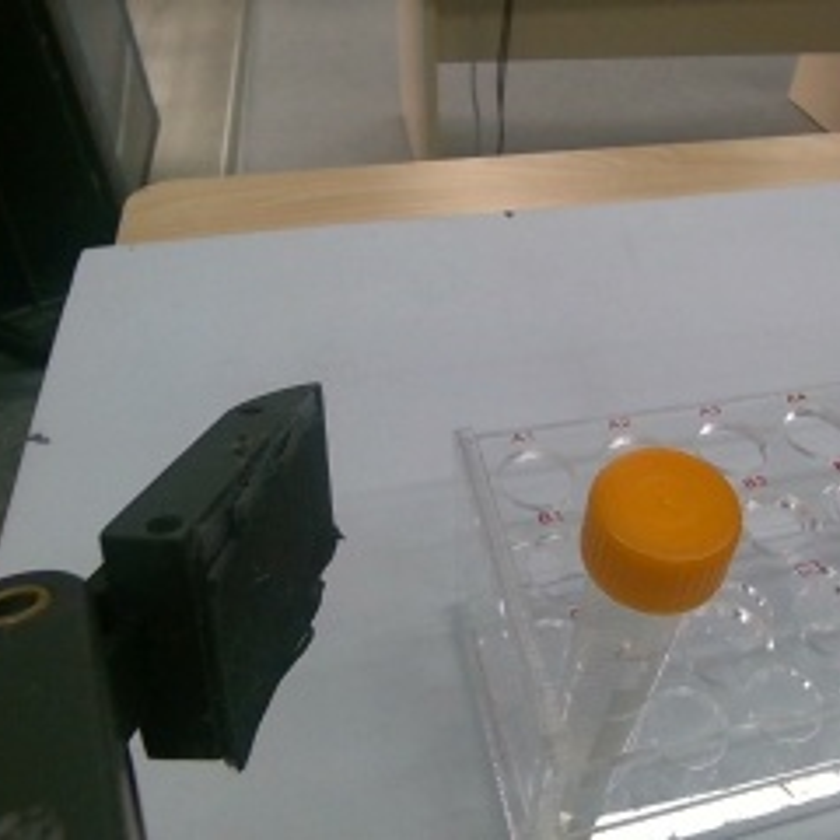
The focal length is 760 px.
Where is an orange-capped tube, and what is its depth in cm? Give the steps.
Position in the image: (663, 530)
Opposite edges: (642, 609), (679, 449)
Apparent size = √((679 − 642)² + (609 − 449)²) = 164 px
True size ≈ 2.3 cm
Distance from the camera = focal length × true size ÷ apparent size = 760 × 2.3 ÷ 164 = 10.7 cm
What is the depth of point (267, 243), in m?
0.36
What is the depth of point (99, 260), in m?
0.34
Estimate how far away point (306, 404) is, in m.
0.09
